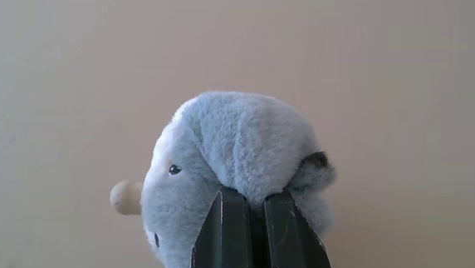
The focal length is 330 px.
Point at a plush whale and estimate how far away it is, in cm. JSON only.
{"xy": [229, 155], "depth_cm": 11.1}
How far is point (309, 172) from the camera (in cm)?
11.8
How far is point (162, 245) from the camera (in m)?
0.12
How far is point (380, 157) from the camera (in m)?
0.18
